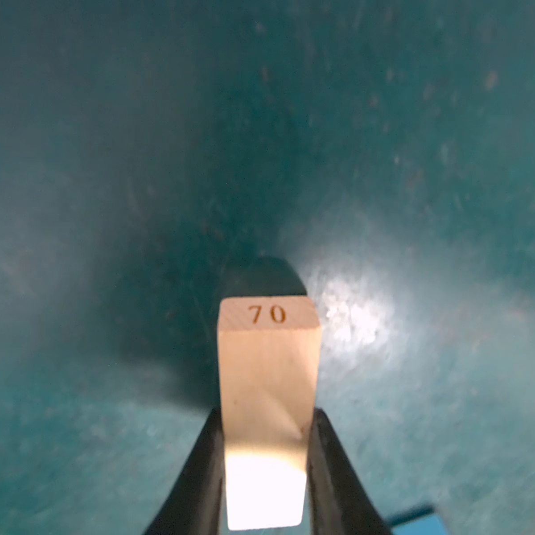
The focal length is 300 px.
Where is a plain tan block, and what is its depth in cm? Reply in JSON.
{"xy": [267, 327], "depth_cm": 6.7}
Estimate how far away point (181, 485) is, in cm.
6.1
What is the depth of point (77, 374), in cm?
8.6
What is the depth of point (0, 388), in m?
0.09
